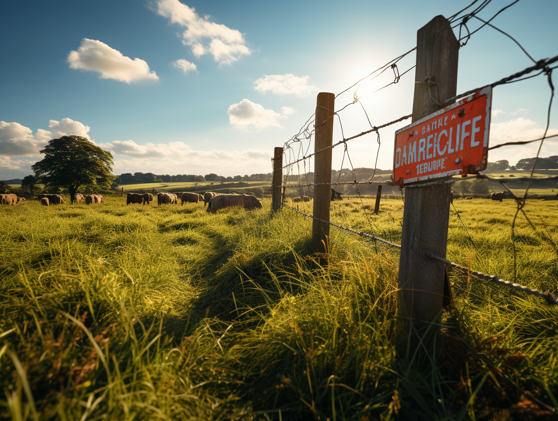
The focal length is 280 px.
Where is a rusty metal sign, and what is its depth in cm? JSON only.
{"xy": [444, 142], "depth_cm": 102.6}
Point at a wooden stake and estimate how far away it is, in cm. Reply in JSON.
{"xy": [429, 197], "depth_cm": 107.1}
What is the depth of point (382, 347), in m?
1.049
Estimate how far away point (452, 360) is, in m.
1.032
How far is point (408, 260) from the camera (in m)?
1.109
